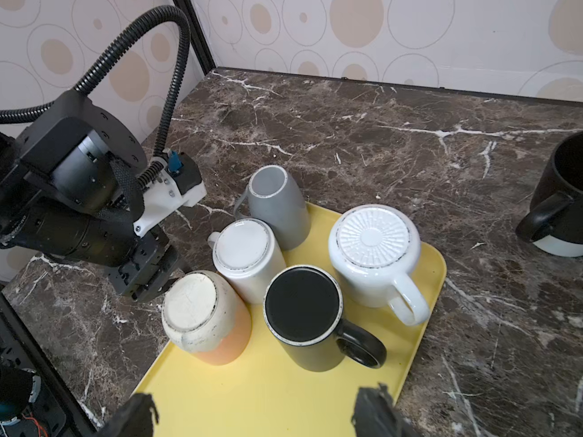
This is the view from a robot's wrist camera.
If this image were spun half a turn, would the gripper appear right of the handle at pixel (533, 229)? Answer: yes
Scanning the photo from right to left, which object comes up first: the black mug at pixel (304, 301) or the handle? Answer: the handle
